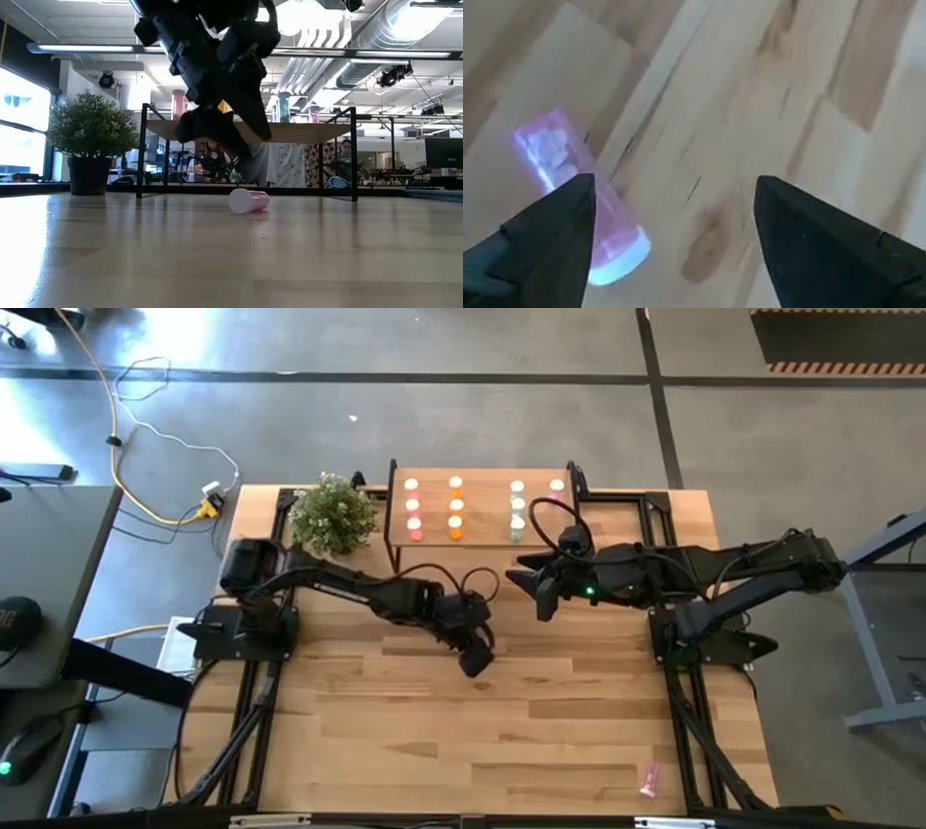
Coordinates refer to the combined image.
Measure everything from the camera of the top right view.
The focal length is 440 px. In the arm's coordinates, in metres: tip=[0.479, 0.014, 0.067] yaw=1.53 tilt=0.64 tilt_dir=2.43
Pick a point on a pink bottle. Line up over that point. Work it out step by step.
Pink bottle: pixel (612, 220)
Going straight down, the gripper lands at: (590, 191)
Gap right in the image: about 0.006 m
Gap up in the image: about -0.011 m
Image right, in the arm's axes = (cos(yaw), sin(yaw)) = (cos(1.53), sin(1.53)) = (0.041, 0.999)
Image up, in the arm's axes = (-sin(yaw), cos(yaw)) = (-0.999, 0.041)
Move = gap right * image right + gap up * image up = 0.006 * (0.041, 0.999) + (-0.011) * (-0.999, 0.041) = (0.011, 0.006) m
Target = tip + move = (0.479, 0.014) + (0.011, 0.006) = (0.490, 0.020) m
Length of the move = sqrt(0.011^2 + 0.006^2) = 0.013 m
Lined up before moving (within 0.02 m)? 0.013 < 0.02, so yes
